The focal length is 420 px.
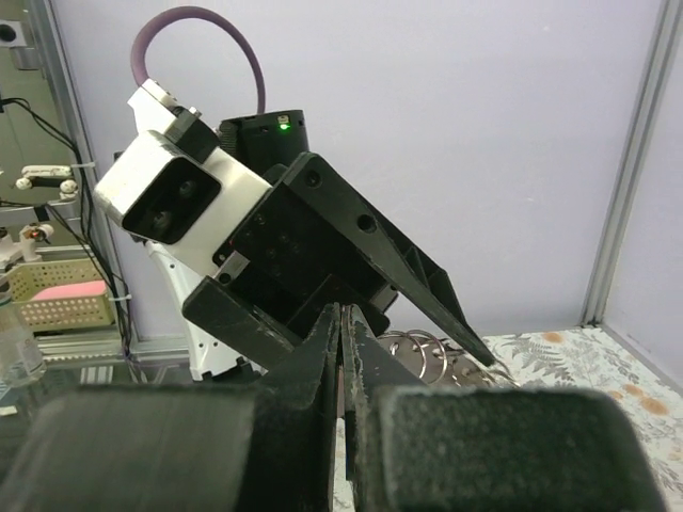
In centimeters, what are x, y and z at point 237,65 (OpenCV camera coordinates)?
(-17.7, -32.2, 68.3)

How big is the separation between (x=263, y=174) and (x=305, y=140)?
0.037 meters

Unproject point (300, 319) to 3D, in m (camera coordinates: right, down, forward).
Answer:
(-0.023, 0.030, 0.216)

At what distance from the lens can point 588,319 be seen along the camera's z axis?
957mm

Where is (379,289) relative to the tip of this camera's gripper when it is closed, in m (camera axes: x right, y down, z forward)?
(0.019, -0.003, 0.077)

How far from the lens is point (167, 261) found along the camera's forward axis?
0.533 meters

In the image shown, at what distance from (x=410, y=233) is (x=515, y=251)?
0.237m

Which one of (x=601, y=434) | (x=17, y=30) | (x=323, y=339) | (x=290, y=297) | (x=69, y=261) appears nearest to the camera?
(x=601, y=434)

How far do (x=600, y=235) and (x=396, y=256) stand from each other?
87.6 cm

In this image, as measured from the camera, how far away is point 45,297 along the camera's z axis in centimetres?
96.2

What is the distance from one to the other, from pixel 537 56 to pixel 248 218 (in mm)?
737

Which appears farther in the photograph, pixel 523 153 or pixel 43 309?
pixel 43 309

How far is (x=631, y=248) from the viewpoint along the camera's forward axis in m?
0.846

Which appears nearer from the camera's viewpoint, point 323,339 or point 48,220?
point 323,339

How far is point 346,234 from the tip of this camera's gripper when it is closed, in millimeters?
52

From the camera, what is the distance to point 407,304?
0.900 m

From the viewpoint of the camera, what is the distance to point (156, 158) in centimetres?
17.1

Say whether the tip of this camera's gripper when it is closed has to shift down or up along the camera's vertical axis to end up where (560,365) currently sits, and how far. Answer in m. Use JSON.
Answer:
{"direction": "down", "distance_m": 0.180}

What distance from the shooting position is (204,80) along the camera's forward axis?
0.689m

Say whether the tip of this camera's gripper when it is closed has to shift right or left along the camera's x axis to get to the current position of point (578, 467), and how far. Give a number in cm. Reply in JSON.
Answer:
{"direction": "right", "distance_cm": 1.8}

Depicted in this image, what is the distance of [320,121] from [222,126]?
496 mm

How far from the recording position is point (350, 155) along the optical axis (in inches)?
30.35

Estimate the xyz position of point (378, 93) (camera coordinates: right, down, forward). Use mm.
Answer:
(58, -294, 731)

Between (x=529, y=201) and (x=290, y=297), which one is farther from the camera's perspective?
(x=529, y=201)

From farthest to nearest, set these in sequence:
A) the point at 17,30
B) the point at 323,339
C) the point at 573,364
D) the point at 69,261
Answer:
1. the point at 69,261
2. the point at 573,364
3. the point at 17,30
4. the point at 323,339

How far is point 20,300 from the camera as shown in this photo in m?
1.012
